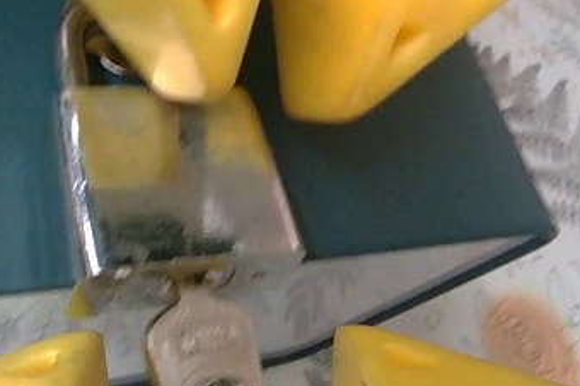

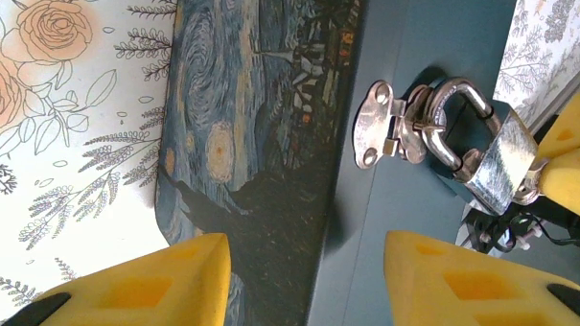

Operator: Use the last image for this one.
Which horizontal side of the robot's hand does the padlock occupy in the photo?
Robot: Right.
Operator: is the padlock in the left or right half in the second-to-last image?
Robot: Left.
